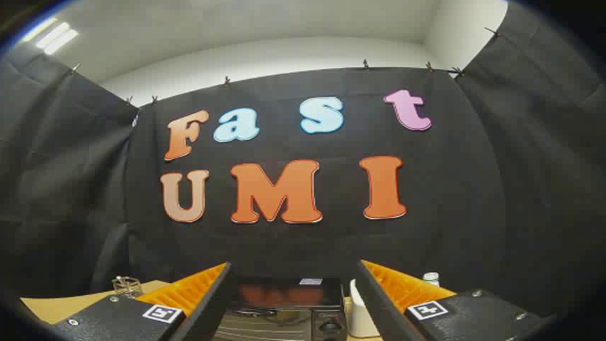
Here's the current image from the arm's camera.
If I'm looking through this camera, how far away is the spot at pixel column 210, row 296, in centimetres?
Answer: about 8.3 centimetres
Need depth of the spot at pixel column 386, row 305 from the camera. (Unit: centimetres)
Answer: about 7.8 centimetres
Estimate the camera's range to the spot at pixel column 209, row 292. (Unit: centimetres)
Answer: about 8.7 centimetres
Say the depth of the spot at pixel column 165, row 299. (Unit: centimetres)
Answer: about 6.8 centimetres
Compute the depth of the spot at pixel column 362, row 335 in camera coordinates. (Unit: centimetres)
Answer: about 33.5 centimetres
Which one is farther, camera-wise: the spot at pixel column 242, row 272 or the spot at pixel column 394, row 294?
Answer: the spot at pixel column 242, row 272
